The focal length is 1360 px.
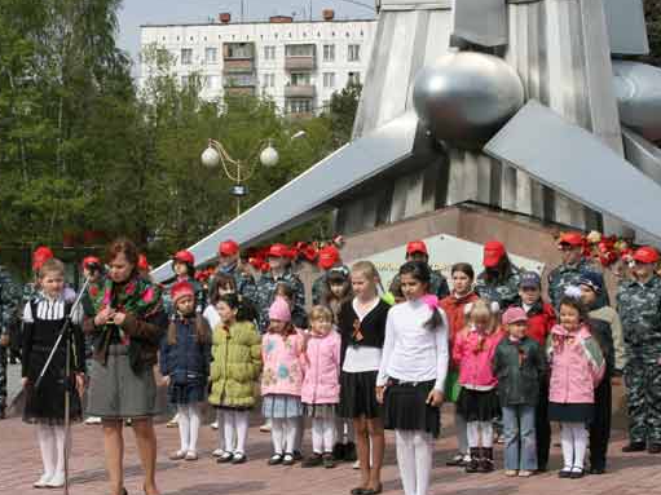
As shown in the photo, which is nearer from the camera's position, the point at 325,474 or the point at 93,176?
the point at 325,474

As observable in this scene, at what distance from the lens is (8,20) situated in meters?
41.8

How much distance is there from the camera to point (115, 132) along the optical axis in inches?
1815

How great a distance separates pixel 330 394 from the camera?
10.3m

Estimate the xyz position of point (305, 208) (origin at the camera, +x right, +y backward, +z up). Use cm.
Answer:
(-29, -1594, 46)

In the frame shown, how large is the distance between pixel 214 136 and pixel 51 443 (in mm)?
40785

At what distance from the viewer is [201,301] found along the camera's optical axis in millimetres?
12723

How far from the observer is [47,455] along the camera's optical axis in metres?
9.56

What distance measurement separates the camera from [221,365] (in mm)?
10636

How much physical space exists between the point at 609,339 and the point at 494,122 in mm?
5690

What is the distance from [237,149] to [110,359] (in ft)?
142

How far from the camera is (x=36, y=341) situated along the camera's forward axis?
969 cm

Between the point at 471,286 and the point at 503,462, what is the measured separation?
4.63ft

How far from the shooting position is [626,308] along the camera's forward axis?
430 inches

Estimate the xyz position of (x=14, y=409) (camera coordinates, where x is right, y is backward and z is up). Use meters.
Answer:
(-3.34, -14.41, -1.71)

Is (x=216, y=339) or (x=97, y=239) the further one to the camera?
(x=97, y=239)

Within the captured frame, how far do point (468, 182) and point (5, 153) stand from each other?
25915 millimetres

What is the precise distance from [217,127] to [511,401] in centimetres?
4170

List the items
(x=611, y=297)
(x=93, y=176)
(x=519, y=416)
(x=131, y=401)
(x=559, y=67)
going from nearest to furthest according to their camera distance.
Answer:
(x=131, y=401)
(x=519, y=416)
(x=611, y=297)
(x=559, y=67)
(x=93, y=176)

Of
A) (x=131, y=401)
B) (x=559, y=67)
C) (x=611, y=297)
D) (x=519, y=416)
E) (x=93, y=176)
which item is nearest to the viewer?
(x=131, y=401)

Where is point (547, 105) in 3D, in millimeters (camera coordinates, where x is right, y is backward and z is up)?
(2515, -15690, 1646)

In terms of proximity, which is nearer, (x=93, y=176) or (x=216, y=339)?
(x=216, y=339)

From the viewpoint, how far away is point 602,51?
616 inches
